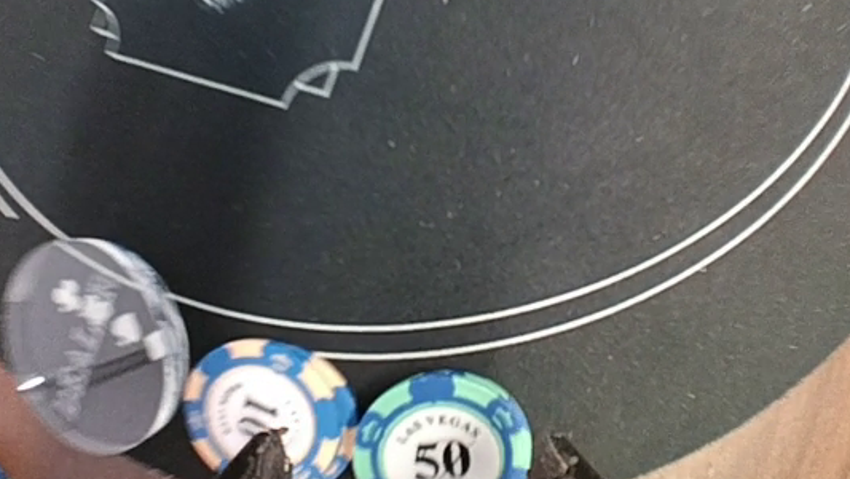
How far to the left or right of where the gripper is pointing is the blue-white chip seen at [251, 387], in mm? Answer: 37 mm to the left
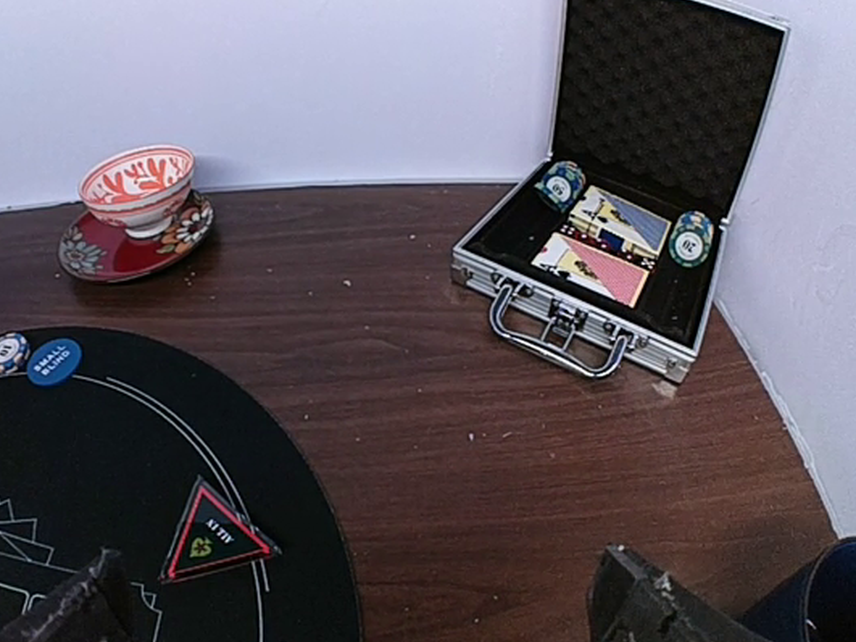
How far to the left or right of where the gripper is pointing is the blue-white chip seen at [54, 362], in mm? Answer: 239 mm to the left
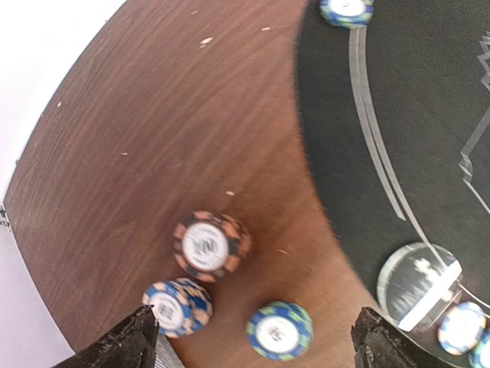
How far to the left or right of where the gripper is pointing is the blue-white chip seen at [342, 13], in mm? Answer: 71 mm to the right
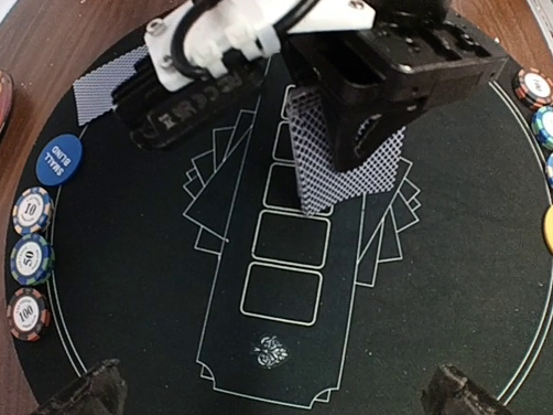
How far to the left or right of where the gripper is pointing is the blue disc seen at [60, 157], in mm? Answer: 179 mm to the left
